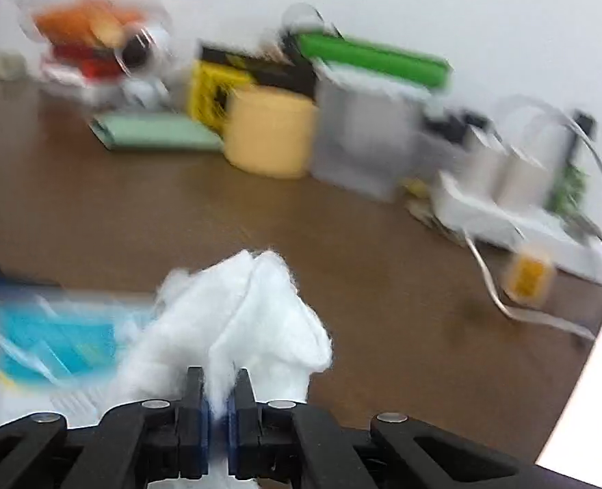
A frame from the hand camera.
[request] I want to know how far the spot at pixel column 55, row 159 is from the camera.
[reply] 46.2cm
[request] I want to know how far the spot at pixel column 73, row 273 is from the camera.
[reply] 28.0cm
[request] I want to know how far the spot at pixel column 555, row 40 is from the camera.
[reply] 55.8cm
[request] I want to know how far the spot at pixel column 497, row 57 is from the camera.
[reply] 59.7cm
